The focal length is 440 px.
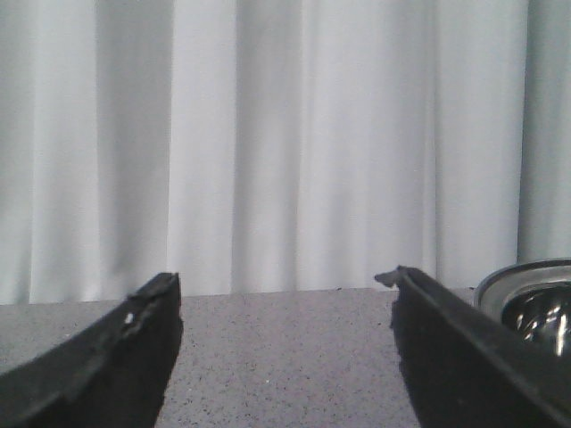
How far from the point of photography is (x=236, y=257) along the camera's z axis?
2.057ft

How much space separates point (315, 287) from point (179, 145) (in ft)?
0.918

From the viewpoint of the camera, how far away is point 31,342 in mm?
517

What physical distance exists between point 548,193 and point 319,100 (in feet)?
1.154

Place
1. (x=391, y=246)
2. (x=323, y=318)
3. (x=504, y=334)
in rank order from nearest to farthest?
1. (x=504, y=334)
2. (x=323, y=318)
3. (x=391, y=246)

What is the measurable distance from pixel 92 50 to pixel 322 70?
290 millimetres

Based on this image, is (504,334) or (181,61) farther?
(181,61)

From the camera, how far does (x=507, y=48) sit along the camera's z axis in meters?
0.564

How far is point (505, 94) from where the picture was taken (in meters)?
0.578

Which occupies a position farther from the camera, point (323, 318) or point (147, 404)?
point (323, 318)

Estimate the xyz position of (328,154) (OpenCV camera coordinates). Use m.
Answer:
(0.058, -0.057, 0.601)

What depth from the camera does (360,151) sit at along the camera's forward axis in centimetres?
59.2

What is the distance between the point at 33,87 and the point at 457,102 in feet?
1.823

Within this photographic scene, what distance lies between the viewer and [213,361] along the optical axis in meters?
0.470

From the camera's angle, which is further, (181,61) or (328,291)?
(328,291)

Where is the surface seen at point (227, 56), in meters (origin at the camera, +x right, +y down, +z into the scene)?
(-0.075, -0.179, 0.566)

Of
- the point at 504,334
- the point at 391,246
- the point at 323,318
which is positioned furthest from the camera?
the point at 391,246

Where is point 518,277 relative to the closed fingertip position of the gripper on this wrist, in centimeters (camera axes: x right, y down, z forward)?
(17.7, 2.9, 22.0)

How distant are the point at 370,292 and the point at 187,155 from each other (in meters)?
0.320

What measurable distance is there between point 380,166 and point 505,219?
195 millimetres

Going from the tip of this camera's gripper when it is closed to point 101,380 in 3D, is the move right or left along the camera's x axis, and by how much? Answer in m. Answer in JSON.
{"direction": "left", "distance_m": 0.027}

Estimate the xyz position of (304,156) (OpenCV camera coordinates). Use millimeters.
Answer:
(26, -56, 616)

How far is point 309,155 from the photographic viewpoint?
0.612 m

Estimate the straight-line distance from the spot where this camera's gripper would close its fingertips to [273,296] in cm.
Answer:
52.0

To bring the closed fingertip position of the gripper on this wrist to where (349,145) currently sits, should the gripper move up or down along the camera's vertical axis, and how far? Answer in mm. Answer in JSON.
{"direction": "up", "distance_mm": 101}

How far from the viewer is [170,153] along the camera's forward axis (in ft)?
1.948

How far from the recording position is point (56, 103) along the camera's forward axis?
564 mm
